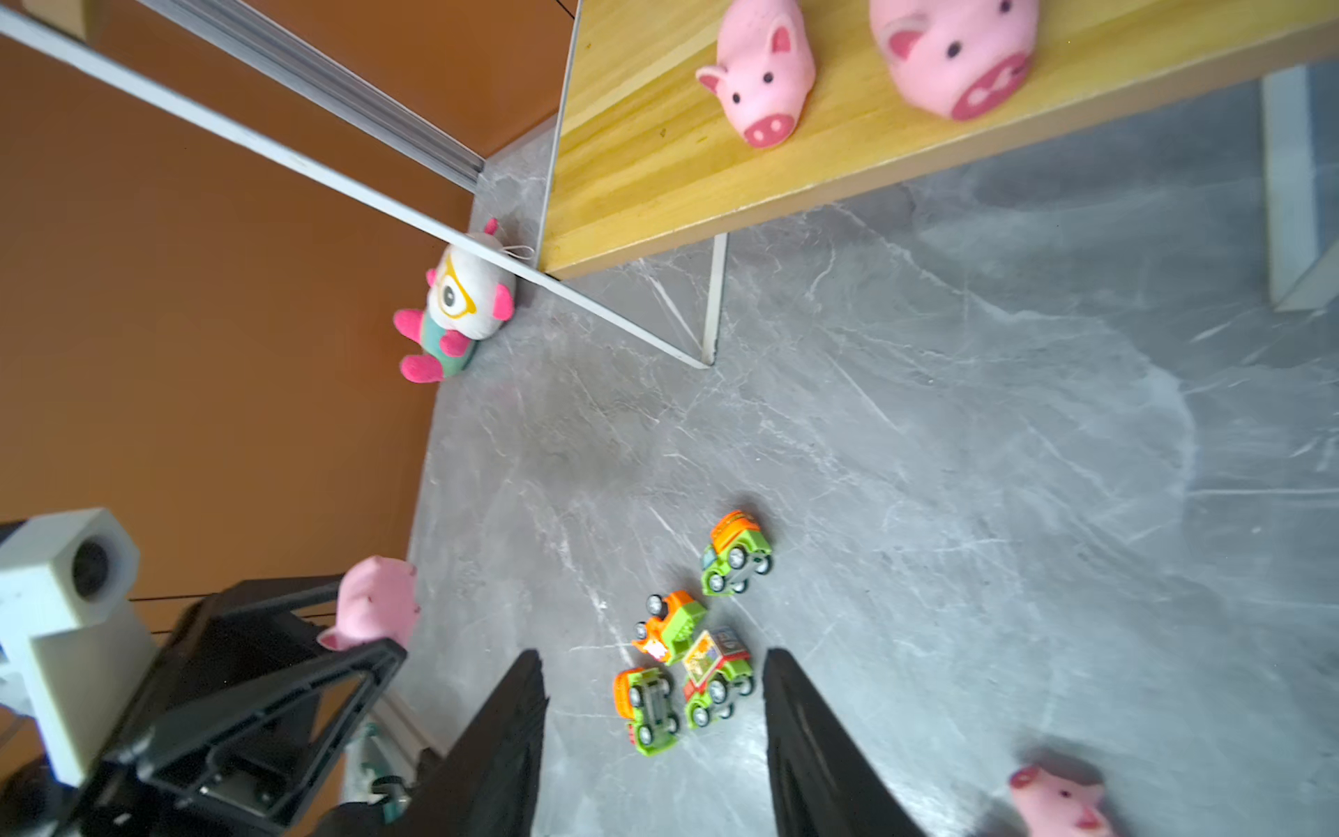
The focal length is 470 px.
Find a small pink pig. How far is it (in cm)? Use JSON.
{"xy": [760, 79], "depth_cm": 14.8}
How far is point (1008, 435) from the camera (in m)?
0.240
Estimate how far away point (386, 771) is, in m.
0.568
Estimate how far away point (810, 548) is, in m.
0.294
